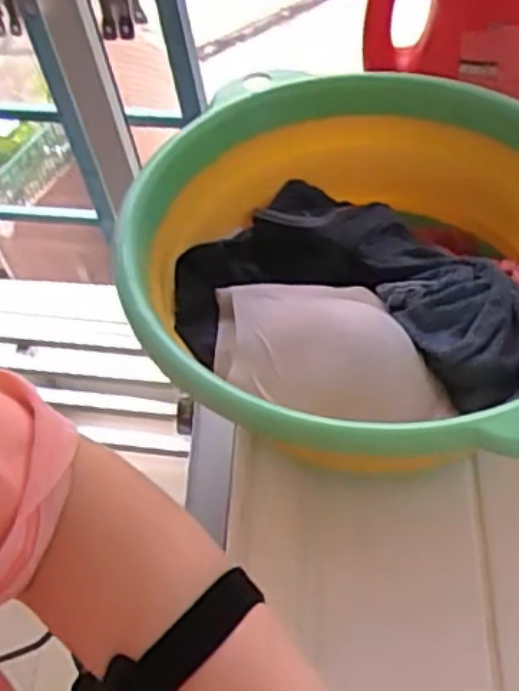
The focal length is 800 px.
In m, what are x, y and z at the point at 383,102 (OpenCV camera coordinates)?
(0.104, -0.201, 0.675)

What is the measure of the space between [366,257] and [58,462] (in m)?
0.367

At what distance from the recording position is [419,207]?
2.321 ft

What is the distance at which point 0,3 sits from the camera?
1.267 m

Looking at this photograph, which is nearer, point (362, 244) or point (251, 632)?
point (251, 632)

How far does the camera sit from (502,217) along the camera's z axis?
67.7 cm

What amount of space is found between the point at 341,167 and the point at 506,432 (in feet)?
1.109

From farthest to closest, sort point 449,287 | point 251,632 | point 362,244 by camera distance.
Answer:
1. point 362,244
2. point 449,287
3. point 251,632

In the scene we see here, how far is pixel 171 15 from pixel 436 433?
1150 millimetres

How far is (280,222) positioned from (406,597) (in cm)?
31.9

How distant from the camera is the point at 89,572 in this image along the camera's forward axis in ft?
1.203

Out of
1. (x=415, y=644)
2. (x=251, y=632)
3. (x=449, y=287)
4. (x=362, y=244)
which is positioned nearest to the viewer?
(x=251, y=632)

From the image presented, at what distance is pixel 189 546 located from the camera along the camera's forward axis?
371 mm

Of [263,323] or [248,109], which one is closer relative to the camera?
[263,323]

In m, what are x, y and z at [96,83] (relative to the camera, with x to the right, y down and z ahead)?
(-0.269, -0.434, 1.395)

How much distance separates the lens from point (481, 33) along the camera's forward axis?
702mm

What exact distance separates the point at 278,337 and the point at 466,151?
250 millimetres

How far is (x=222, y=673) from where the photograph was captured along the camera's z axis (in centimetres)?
35.4

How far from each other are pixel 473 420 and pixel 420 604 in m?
0.168

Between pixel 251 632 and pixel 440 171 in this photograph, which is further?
pixel 440 171

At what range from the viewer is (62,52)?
1.372 meters

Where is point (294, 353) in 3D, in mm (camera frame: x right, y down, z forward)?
(24, 6, 546)

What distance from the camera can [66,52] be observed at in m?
1.366
